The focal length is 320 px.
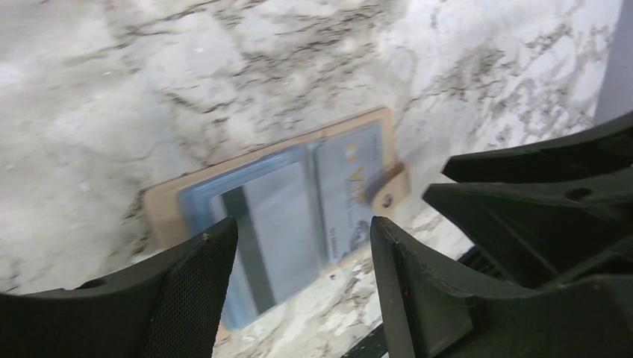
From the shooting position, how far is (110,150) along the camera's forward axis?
13.3 cm

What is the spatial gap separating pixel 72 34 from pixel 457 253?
365mm

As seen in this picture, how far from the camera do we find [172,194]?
15.3 cm

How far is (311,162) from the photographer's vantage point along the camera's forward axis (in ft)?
0.644

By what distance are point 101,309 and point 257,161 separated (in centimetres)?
12.2

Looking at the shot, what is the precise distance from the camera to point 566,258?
0.160 meters

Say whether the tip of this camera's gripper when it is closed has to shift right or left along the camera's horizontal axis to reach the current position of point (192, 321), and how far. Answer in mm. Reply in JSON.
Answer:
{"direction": "left", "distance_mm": 30}

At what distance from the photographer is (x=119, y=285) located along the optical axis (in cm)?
7.1

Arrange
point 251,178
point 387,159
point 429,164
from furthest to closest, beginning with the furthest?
point 429,164
point 387,159
point 251,178

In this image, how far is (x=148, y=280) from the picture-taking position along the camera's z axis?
7.5 cm

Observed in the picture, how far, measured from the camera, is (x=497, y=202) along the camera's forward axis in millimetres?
170

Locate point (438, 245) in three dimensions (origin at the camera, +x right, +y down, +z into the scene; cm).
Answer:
(12.0, 6.3, 32.6)

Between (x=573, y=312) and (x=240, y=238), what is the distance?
0.157 meters

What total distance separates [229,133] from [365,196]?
112mm

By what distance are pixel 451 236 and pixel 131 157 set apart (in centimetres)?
30.1

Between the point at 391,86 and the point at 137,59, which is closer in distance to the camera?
the point at 137,59

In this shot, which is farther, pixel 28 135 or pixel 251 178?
pixel 251 178

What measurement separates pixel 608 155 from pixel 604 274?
62 mm

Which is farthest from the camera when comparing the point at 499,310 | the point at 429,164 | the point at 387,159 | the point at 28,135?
the point at 429,164

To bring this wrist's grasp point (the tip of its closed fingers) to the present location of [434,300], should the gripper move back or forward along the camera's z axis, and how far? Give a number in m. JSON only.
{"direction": "back", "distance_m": 0.079}

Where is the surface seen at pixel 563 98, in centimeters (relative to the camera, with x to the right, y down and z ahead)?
(30.8, -10.7, 40.4)

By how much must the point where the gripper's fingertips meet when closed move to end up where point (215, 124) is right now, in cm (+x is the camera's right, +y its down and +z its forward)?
(-4.3, -4.7, 0.7)

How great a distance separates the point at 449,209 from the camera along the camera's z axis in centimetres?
19.5

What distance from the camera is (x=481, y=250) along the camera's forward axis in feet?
0.626

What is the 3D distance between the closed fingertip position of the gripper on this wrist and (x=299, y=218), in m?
0.051

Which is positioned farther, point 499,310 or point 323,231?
point 323,231

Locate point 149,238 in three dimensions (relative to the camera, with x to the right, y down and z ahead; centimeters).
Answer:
(-8.1, 2.6, 15.3)
